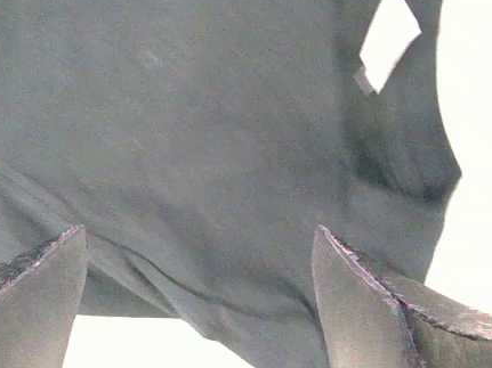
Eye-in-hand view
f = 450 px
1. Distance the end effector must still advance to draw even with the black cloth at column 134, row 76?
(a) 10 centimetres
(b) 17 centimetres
a
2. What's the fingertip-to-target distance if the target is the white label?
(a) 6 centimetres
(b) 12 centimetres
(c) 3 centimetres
b
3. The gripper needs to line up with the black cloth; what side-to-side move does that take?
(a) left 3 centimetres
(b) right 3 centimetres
a
